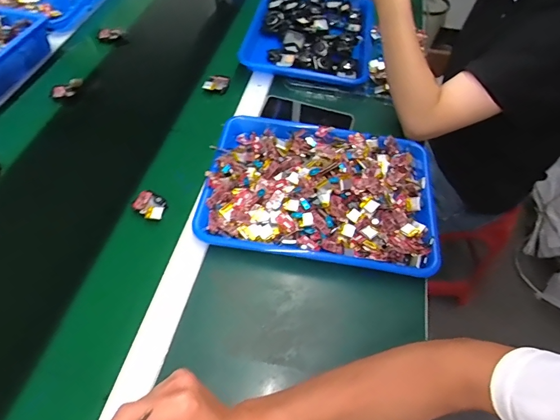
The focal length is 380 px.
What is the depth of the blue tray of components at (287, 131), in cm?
56.4
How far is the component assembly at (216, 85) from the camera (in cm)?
71.7
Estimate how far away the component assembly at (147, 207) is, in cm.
54.9
